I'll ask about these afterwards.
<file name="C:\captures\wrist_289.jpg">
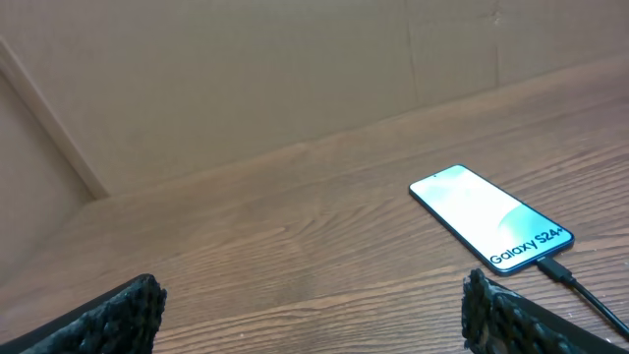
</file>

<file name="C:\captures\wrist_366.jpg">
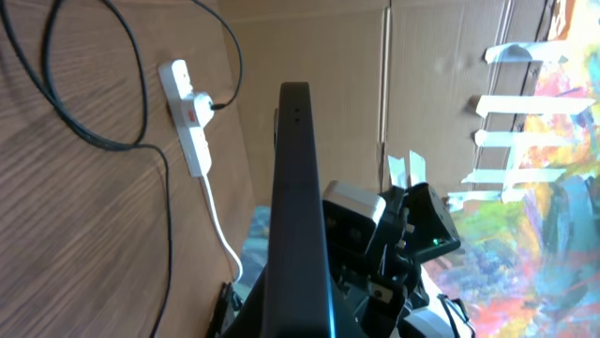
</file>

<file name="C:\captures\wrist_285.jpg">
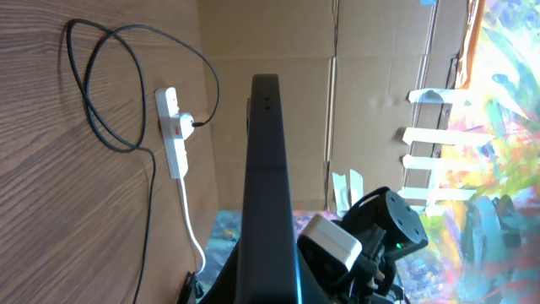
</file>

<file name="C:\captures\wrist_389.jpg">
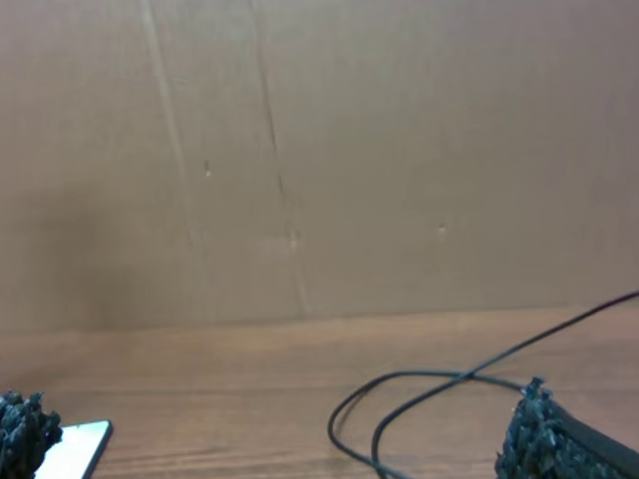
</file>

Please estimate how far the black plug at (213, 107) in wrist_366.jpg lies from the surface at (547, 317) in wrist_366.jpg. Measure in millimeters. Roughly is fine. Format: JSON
{"estimate_mm": 1665}
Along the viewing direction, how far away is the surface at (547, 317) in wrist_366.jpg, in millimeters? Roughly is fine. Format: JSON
{"estimate_mm": 1334}
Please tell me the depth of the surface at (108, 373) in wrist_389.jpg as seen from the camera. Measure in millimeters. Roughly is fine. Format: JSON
{"estimate_mm": 612}
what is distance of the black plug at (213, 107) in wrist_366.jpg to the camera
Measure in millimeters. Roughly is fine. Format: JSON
{"estimate_mm": 529}
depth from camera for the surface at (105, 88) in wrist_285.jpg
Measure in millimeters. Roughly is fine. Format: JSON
{"estimate_mm": 402}
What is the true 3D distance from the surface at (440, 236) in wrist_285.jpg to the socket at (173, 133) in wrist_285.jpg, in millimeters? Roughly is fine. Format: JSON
{"estimate_mm": 1180}
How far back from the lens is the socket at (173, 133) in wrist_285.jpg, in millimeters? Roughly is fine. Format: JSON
{"estimate_mm": 577}
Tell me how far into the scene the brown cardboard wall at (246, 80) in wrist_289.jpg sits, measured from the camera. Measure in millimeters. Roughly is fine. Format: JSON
{"estimate_mm": 575}
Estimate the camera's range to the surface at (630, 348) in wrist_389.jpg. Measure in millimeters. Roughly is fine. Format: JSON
{"estimate_mm": 517}
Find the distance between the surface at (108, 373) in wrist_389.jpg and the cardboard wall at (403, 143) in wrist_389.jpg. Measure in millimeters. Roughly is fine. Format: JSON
{"estimate_mm": 480}
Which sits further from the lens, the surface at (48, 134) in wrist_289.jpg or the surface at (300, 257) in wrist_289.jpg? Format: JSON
{"estimate": "surface at (48, 134) in wrist_289.jpg"}
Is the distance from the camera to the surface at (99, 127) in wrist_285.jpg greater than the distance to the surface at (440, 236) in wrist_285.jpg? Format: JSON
{"estimate": false}
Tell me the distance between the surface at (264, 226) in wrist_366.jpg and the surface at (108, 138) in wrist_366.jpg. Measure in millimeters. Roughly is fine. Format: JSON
{"estimate_mm": 823}
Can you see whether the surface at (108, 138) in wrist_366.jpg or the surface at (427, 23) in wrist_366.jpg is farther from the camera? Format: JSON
{"estimate": "surface at (427, 23) in wrist_366.jpg"}
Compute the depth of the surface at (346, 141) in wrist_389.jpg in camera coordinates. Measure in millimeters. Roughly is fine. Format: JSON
{"estimate_mm": 605}
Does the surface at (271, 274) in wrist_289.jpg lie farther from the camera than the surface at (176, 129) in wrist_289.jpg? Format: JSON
{"estimate": false}
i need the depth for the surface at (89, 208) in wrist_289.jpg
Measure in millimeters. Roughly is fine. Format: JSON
{"estimate_mm": 671}
